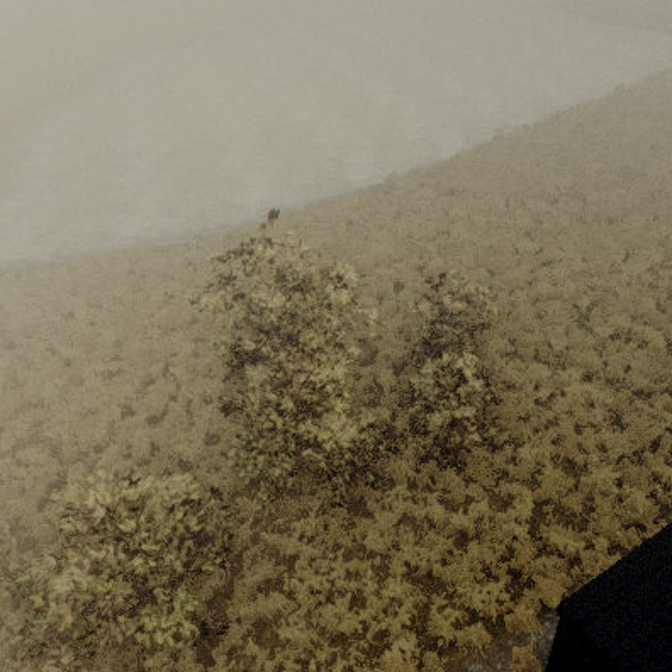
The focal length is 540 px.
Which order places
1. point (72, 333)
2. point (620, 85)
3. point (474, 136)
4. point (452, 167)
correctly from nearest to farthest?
1. point (72, 333)
2. point (452, 167)
3. point (474, 136)
4. point (620, 85)

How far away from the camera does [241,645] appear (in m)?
10.9

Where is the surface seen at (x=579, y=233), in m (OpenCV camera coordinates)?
(8.91, -3.75, 18.74)

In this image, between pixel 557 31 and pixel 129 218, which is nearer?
pixel 129 218

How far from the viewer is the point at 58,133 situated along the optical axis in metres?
33.2

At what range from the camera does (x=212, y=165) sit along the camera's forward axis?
27.9m

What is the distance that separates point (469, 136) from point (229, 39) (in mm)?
33097

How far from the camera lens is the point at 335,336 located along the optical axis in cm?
1139

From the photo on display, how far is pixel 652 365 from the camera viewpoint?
45.9 ft

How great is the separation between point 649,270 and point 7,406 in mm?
19484

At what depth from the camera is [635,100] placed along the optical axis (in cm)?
2783

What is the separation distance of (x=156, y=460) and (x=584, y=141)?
76.1 ft

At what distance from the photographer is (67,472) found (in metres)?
14.2

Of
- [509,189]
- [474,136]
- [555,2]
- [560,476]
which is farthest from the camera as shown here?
[555,2]

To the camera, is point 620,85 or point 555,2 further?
point 555,2

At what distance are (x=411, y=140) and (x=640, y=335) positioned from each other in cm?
1778

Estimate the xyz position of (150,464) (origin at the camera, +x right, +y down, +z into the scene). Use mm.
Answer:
(-4175, 2818, 13498)

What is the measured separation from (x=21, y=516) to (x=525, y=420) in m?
11.7

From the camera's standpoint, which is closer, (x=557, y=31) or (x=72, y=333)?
(x=72, y=333)

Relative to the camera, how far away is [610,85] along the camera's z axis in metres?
31.6
